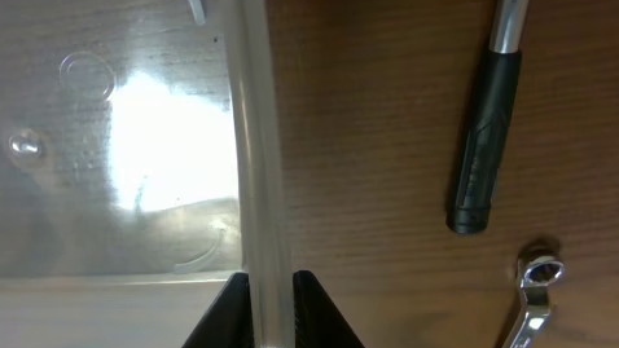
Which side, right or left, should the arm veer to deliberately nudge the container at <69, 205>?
left
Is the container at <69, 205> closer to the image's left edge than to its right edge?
yes
